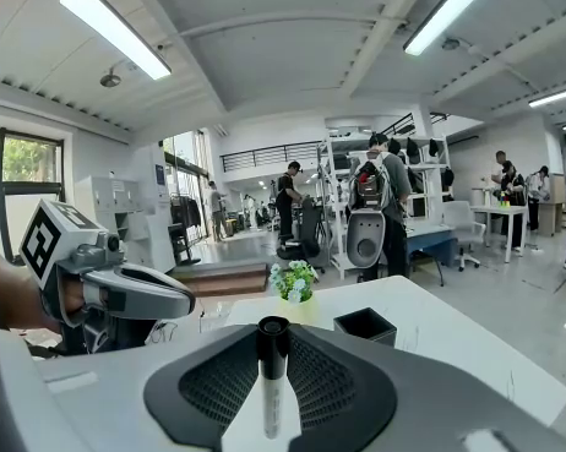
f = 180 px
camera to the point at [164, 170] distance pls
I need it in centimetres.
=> 386 cm.
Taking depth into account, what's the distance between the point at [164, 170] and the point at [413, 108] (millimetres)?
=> 5398 mm.
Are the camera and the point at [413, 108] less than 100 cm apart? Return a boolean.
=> False
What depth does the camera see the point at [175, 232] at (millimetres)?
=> 3682 mm.
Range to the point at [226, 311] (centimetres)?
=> 191 cm.
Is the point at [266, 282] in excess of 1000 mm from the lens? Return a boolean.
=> True
